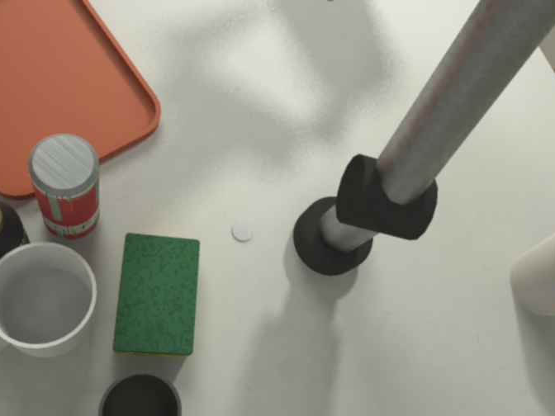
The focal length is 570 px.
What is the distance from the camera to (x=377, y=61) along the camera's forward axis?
0.732 metres

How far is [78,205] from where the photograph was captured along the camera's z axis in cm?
46.1

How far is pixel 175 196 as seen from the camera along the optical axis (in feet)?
1.952

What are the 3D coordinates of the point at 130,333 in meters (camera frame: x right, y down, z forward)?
(-0.133, 0.113, 0.506)

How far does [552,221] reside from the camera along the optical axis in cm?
72.8

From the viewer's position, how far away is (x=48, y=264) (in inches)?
20.38

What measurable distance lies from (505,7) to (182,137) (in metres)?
0.365

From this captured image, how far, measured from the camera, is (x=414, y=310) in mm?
632

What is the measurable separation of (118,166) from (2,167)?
0.111 m

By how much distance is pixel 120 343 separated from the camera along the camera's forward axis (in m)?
0.501

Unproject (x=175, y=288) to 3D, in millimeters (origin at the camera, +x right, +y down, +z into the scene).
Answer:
(-96, 76, 531)

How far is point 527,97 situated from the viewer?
30.94 inches

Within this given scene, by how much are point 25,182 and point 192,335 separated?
0.736 feet

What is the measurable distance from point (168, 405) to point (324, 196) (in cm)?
27.9

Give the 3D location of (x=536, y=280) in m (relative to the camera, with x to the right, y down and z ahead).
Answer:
(0.283, 0.079, 0.628)

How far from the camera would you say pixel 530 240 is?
2.325ft
